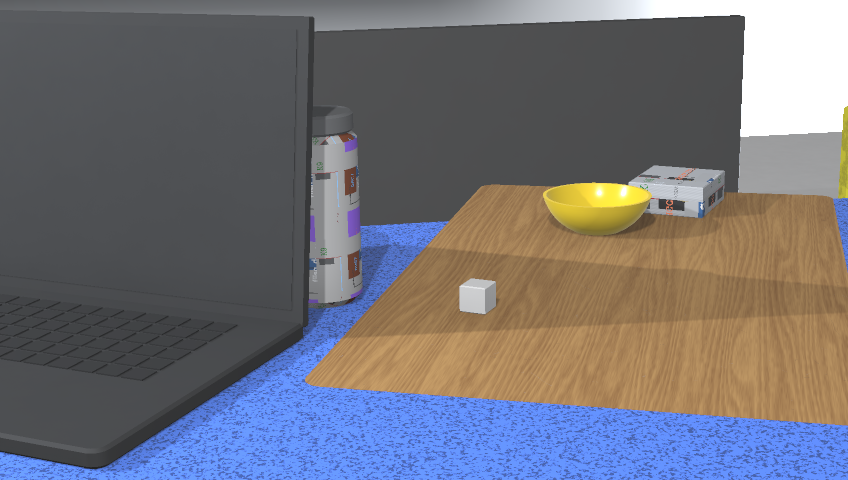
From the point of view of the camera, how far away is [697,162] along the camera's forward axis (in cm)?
158.1

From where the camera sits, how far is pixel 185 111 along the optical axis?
925mm

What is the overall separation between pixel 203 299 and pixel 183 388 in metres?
0.15

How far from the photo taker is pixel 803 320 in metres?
0.92

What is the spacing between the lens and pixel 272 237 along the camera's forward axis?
90.8 cm

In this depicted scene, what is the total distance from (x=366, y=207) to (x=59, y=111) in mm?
605

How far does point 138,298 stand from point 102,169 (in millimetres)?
98

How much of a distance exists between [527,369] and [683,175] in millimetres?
466

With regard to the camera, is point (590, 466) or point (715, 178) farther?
point (715, 178)

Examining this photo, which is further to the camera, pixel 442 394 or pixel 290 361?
pixel 290 361

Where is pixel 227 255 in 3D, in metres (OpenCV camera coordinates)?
(-0.139, 0.011, 0.925)

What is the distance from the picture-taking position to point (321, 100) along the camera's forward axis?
149.8 cm

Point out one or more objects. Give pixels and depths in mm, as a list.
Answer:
- cube [477,296]: 951 mm

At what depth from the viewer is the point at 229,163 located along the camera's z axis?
91.6 centimetres

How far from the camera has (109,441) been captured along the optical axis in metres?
0.72

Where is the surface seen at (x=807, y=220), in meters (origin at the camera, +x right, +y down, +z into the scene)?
(0.349, -0.018, 1.190)

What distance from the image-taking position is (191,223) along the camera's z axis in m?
0.93

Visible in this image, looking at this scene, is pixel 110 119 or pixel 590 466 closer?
pixel 590 466
